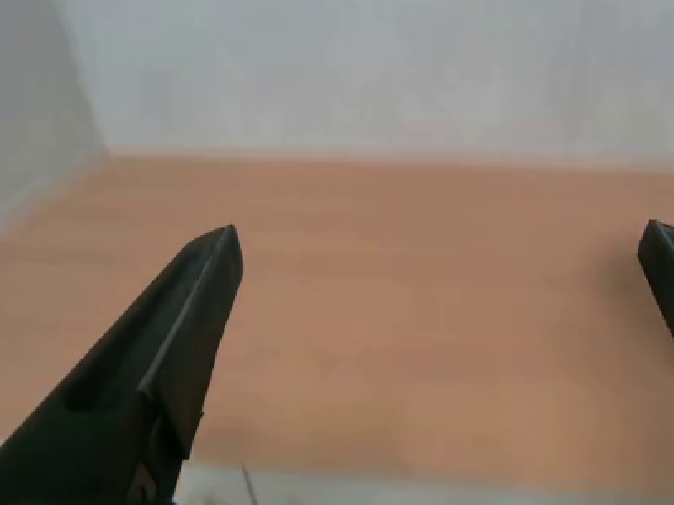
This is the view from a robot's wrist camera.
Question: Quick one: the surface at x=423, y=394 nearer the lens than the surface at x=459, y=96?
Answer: Yes

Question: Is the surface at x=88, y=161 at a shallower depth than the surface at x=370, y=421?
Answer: No

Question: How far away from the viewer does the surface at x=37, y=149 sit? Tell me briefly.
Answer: 850 millimetres from the camera.

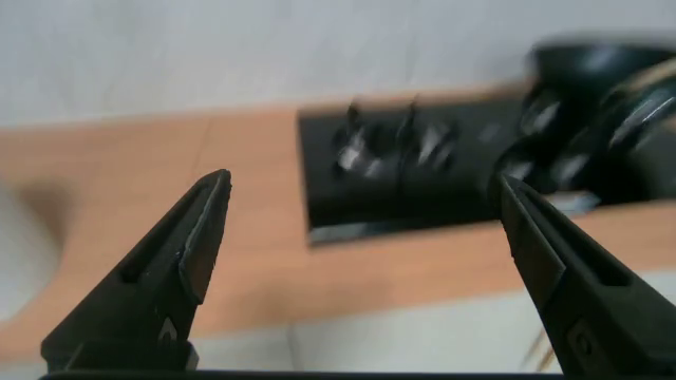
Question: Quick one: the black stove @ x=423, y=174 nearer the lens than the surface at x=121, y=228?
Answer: No

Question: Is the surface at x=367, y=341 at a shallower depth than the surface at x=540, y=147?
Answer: Yes

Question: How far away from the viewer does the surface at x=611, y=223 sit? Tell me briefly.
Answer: 474 millimetres from the camera.

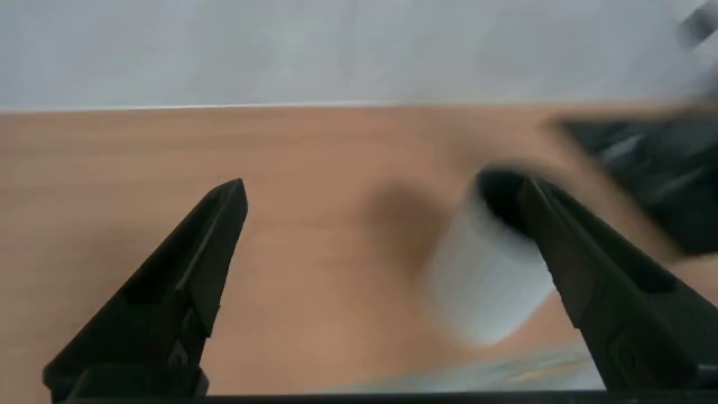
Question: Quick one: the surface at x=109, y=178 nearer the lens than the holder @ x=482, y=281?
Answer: No

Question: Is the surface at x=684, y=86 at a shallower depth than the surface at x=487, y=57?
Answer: No

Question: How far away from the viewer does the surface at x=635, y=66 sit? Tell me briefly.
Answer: 1007 millimetres from the camera.

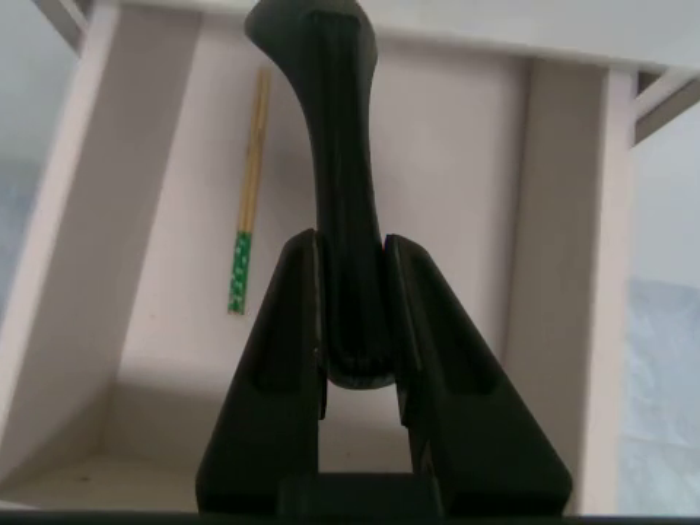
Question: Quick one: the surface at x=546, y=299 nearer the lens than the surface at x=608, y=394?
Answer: No

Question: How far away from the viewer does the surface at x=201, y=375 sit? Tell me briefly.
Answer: 417 millimetres from the camera.

